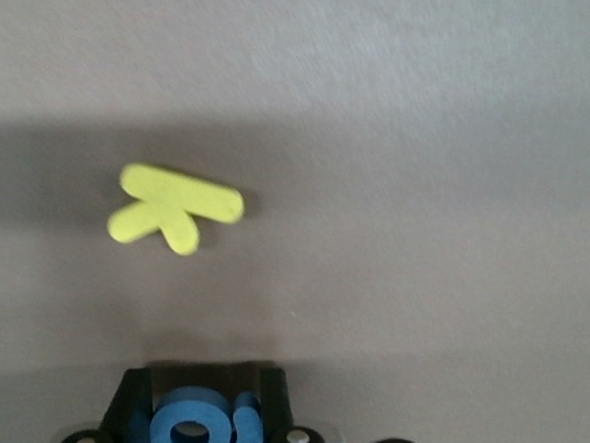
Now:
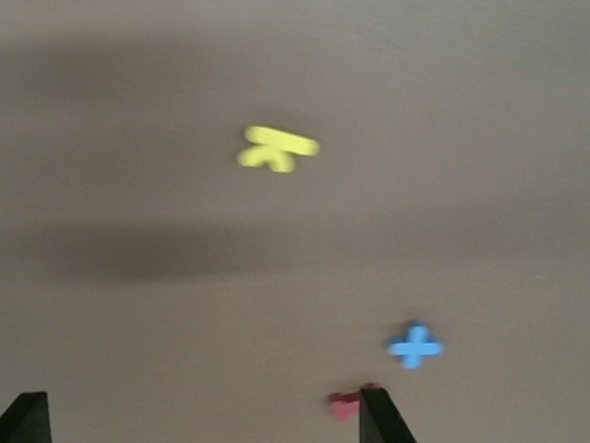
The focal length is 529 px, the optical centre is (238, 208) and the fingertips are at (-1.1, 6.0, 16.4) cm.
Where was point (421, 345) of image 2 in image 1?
out of view
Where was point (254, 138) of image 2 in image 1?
[135, 188]
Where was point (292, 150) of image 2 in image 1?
[200, 212]
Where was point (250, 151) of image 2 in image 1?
[128, 214]
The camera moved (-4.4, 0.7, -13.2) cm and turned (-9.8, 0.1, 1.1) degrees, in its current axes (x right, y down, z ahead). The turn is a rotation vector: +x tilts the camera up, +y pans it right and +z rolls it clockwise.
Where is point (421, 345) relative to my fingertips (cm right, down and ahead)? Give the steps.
Match in image 1: out of view, so can't triangulate
Depth ≈ 31.4 cm
Right of the camera = (x - centre x) · depth / focal length = (421 - 238) · 31.4 / 529 = 10.9 cm
Down from the camera = (y - centre y) · depth / focal length = (345 - 208) · 31.4 / 529 = 8.1 cm
From the fingertips = (right, down, depth) - fingertips = (10.9, 8.1, 31.4) - (-1.1, 6.0, 16.4) = (12.0, 2.1, 15.0) cm
Between the fingers? no
